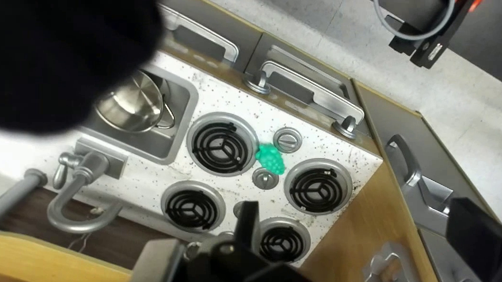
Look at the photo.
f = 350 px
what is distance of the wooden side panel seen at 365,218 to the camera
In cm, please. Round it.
64

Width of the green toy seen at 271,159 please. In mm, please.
42

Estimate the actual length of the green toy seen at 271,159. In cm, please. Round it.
7

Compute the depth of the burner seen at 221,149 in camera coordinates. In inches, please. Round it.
26

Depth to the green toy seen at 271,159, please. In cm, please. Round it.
63

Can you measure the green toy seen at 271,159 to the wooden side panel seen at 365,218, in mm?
205

